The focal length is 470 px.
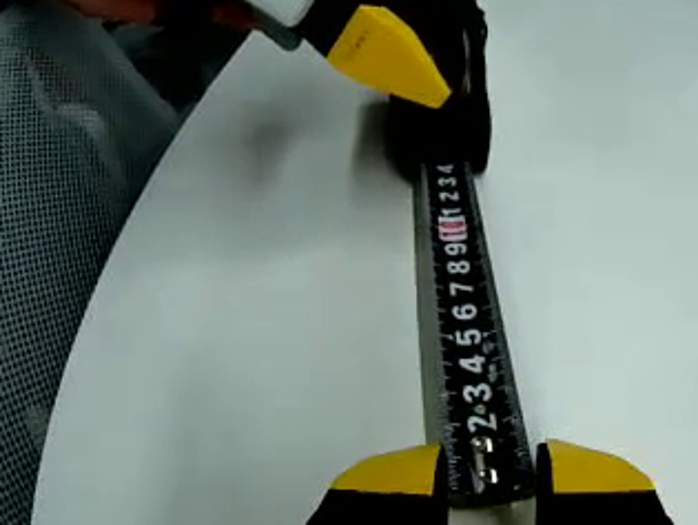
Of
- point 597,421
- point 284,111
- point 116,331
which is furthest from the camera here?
point 284,111

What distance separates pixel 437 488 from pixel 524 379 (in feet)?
0.22

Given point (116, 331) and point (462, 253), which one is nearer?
point (462, 253)

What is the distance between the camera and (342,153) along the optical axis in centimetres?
24.3

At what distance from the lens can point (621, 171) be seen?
18.7cm

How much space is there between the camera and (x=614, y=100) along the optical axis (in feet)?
0.73

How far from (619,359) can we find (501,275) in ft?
0.18

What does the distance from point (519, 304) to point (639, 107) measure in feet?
0.49

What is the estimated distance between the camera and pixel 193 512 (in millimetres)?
142

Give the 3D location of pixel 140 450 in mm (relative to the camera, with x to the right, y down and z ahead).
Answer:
(-86, 72, 161)

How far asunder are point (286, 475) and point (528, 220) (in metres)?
0.14

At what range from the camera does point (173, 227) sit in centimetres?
23.9

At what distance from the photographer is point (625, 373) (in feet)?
0.43

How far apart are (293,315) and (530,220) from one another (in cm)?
10.4

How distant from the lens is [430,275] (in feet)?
0.54

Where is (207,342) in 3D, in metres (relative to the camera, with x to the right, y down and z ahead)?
(-0.059, 0.033, 0.186)

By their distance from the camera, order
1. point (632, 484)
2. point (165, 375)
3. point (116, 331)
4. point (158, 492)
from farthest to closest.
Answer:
point (116, 331) > point (165, 375) > point (158, 492) > point (632, 484)

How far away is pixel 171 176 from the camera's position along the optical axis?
0.27 m

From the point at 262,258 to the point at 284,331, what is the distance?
0.134 ft

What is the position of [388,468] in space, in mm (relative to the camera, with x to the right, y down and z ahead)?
(6, 45, 96)

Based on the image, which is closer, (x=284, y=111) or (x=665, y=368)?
(x=665, y=368)

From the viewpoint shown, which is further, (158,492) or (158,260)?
(158,260)

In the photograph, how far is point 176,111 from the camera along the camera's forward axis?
355 mm
